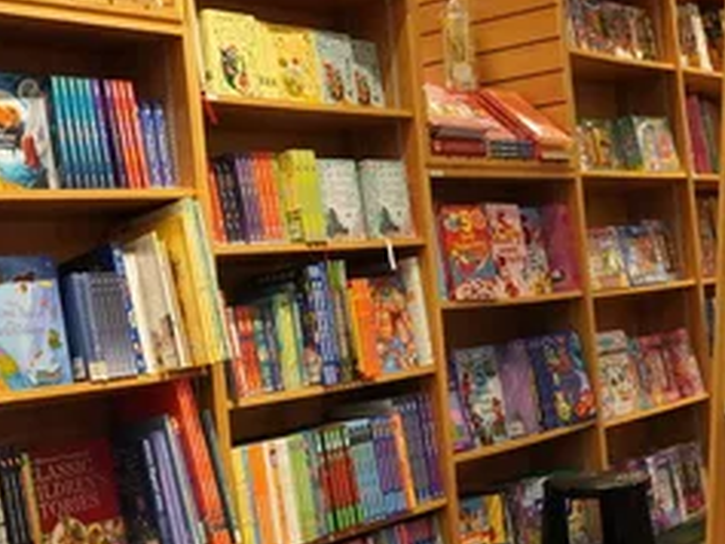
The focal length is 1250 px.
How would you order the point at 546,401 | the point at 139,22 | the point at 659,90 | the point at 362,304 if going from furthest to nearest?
the point at 659,90 → the point at 546,401 → the point at 362,304 → the point at 139,22

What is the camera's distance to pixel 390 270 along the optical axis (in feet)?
11.8

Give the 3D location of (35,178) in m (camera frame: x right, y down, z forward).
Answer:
(-0.70, -0.20, 2.65)

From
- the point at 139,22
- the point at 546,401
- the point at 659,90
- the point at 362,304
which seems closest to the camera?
the point at 139,22

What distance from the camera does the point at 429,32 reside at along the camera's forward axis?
4.63 meters

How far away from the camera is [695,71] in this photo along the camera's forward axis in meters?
5.21

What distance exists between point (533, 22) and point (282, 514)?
217 centimetres

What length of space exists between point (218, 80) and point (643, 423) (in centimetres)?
273

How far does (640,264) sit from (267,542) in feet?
7.67

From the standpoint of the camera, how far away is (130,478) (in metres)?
2.83

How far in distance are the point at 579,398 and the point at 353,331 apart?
125 centimetres

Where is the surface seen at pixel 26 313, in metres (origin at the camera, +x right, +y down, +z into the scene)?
(-0.71, 0.09, 2.61)

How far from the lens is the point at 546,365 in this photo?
4.24 m

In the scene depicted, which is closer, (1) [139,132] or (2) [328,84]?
(1) [139,132]

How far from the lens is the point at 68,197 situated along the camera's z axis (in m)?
2.62

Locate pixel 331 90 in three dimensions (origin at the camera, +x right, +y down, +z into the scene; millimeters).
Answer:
(-88, -512, 3510)

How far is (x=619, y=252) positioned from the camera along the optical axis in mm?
4780

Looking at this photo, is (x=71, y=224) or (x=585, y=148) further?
(x=585, y=148)

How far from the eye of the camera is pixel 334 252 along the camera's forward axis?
3.55m

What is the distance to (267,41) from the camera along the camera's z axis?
330 centimetres

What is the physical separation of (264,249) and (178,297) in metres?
0.36

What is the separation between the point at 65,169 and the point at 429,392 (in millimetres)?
1411

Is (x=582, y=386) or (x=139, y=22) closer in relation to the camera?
(x=139, y=22)
